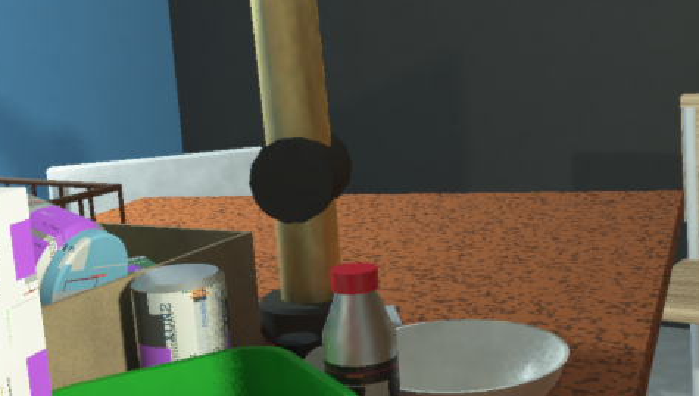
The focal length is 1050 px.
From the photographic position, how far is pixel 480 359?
82.2 centimetres

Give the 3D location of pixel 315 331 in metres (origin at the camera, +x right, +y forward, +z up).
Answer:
(-0.030, 0.942, -0.119)

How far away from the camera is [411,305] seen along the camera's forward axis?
106.0cm

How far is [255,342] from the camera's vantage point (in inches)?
34.87

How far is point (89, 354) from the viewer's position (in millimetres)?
723

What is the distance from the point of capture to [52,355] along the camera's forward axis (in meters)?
0.695

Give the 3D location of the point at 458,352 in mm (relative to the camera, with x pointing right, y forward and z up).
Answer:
(85, 829, -121)

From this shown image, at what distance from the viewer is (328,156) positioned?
92.9 centimetres

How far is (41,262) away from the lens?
72.1 cm

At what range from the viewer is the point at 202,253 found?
823 millimetres

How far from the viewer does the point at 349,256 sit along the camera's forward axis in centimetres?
128.4

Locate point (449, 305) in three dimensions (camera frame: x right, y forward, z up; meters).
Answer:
(0.099, 1.050, -0.107)
